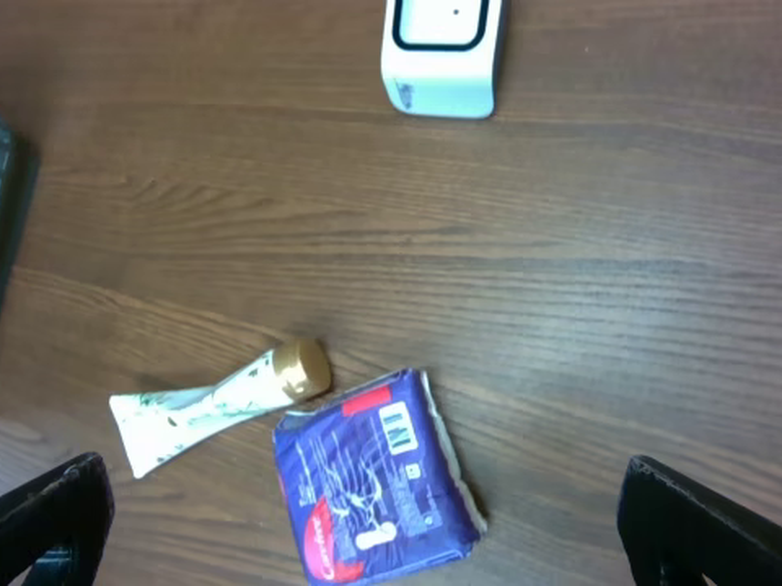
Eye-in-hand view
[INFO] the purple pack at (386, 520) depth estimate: 355 mm
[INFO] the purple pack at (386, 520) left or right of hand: right
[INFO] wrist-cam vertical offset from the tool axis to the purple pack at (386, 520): down by 217 mm
